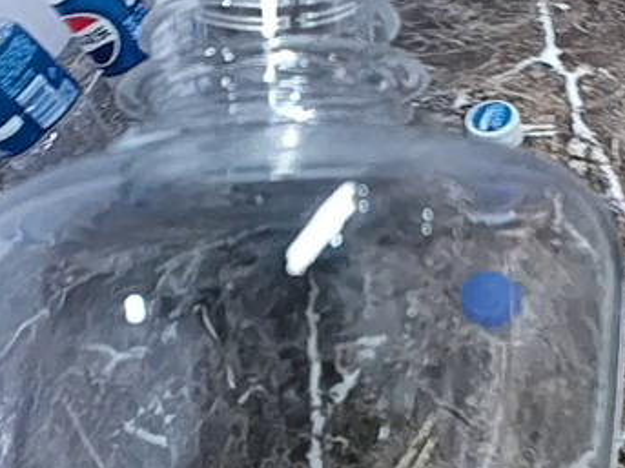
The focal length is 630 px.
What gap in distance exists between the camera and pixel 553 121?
337mm

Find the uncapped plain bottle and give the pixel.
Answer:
[281, 410]

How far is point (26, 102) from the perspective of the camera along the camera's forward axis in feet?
1.18

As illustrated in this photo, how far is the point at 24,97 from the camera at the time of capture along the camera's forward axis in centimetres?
35.7

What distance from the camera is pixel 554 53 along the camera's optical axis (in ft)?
1.21

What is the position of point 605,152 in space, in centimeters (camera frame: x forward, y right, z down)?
(30.9, 15.6, -4.6)

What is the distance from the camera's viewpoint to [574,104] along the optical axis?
33.7cm

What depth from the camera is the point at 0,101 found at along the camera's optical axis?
350mm

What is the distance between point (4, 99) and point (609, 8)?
395 millimetres

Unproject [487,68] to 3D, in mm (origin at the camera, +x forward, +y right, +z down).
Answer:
(386, 112, -108)

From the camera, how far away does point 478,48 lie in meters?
0.40

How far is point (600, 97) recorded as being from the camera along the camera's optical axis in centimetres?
33.3
